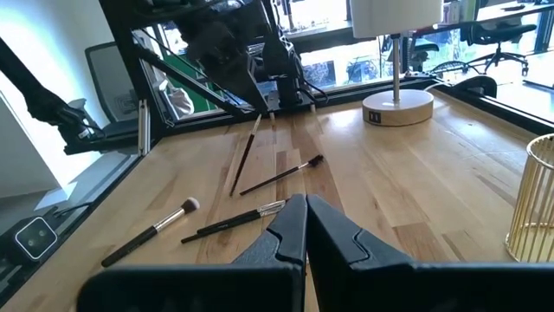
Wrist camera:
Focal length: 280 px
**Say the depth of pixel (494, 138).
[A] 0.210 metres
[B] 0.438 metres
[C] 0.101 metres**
B

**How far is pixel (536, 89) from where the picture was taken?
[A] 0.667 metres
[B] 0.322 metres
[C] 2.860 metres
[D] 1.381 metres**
C

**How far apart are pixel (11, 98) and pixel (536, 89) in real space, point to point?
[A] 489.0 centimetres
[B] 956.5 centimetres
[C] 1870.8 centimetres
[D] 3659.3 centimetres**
A

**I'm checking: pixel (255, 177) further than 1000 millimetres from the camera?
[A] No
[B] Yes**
A

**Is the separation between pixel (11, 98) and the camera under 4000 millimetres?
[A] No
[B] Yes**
B

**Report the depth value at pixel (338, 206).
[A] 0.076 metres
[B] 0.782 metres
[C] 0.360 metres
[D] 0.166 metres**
C

